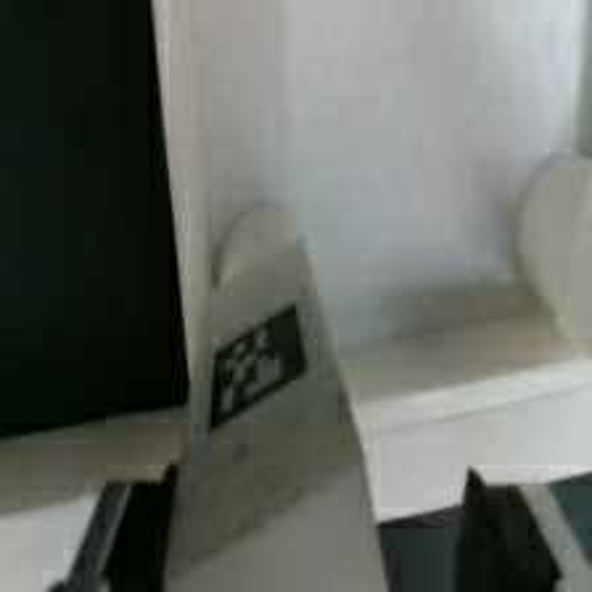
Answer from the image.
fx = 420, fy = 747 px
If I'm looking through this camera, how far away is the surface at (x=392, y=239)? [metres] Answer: 0.157 meters
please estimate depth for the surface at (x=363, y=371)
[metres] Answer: 0.152 meters
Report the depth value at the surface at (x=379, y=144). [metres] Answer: 0.149 meters
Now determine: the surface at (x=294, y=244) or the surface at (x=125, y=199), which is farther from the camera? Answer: the surface at (x=125, y=199)
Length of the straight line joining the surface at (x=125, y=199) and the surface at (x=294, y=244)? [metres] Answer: 0.063 meters
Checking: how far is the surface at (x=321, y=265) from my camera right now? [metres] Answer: 0.156 meters
